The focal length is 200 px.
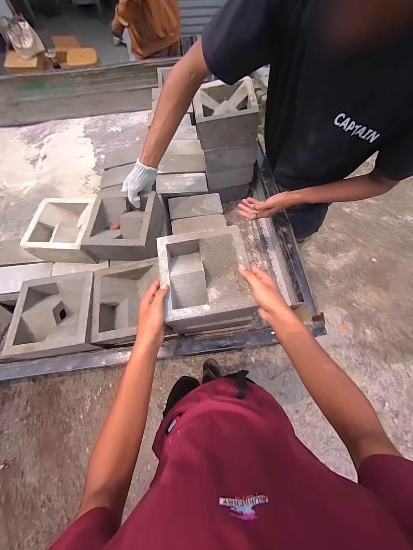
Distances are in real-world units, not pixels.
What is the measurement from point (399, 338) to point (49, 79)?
8.680 feet

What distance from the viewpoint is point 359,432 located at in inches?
13.08

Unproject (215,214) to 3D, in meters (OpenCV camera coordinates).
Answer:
(0.034, -0.224, 0.750)

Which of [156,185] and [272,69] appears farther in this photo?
[156,185]

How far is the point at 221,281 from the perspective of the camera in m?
0.48

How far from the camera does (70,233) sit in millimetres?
676

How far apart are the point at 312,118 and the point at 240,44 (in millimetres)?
230

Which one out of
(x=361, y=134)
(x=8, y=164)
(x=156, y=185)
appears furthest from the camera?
(x=8, y=164)

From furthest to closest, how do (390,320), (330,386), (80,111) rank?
(390,320), (80,111), (330,386)

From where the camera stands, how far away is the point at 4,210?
3.311 ft

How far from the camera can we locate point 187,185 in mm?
795

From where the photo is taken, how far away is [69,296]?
560 mm

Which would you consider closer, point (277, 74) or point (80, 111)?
point (277, 74)

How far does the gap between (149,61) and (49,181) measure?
33.53 inches

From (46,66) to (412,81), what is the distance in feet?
8.96

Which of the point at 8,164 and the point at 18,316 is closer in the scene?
the point at 18,316

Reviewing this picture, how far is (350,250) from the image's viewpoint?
5.415ft

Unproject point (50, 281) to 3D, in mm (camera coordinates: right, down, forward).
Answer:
(-447, 20, 582)

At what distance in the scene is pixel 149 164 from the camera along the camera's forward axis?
59.9cm

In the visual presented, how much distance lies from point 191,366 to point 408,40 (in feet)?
4.96

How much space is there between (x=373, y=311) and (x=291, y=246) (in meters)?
1.31

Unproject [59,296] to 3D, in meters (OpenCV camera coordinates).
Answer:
(-0.420, 0.061, 0.578)

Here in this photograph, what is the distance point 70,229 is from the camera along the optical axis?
2.234 feet
